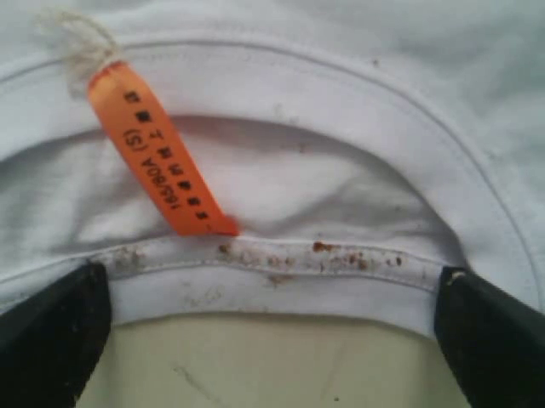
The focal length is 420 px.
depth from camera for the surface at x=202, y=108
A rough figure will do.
11 cm
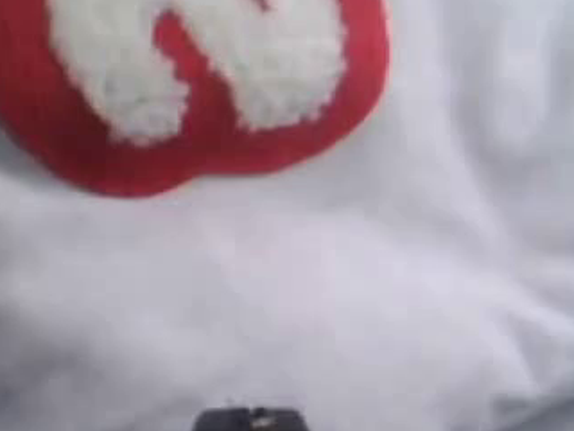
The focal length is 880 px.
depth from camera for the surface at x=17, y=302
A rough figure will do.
14 cm
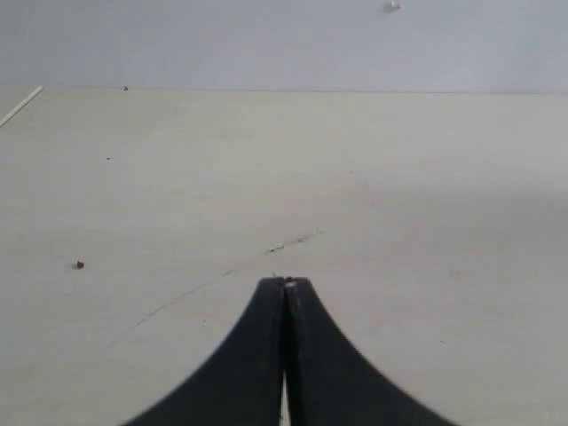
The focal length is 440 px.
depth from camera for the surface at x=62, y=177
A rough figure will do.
48 cm
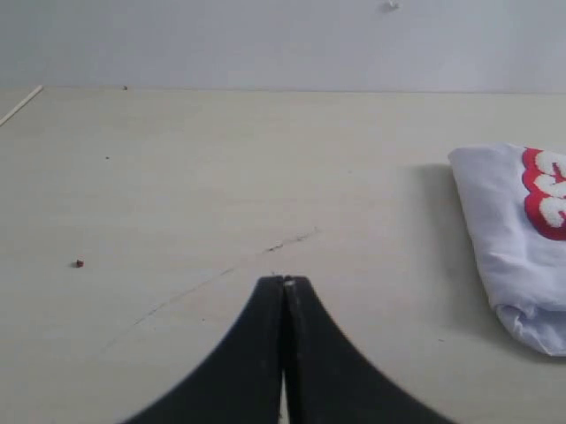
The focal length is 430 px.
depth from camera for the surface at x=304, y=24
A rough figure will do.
62 cm
